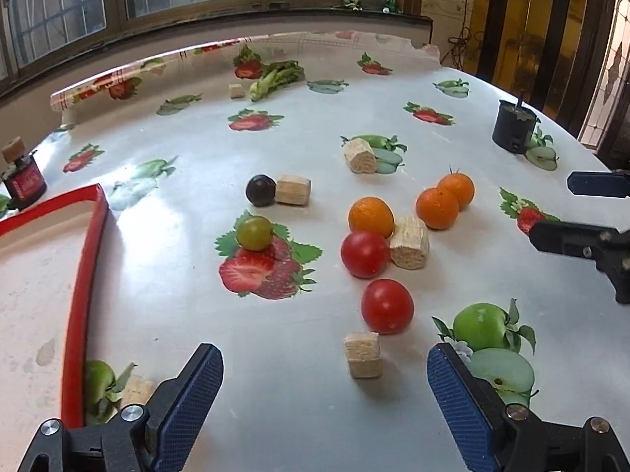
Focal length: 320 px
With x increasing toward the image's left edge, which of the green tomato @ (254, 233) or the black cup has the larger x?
the green tomato
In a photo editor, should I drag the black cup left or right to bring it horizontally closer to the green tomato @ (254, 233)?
left
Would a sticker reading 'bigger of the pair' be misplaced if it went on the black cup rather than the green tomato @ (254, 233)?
no
